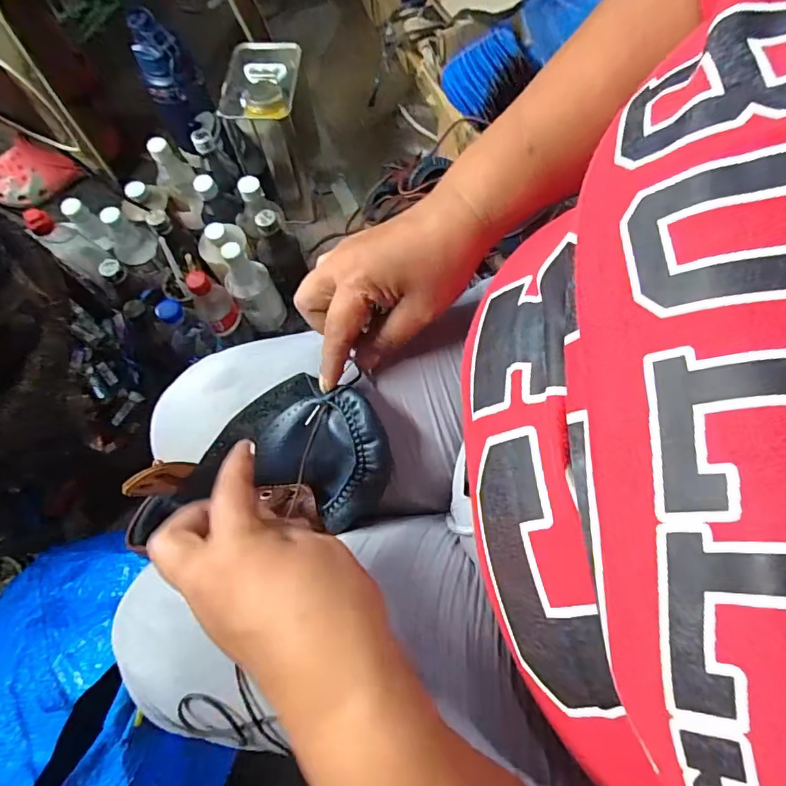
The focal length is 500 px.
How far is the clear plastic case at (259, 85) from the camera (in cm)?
75.1
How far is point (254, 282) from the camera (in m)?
0.75
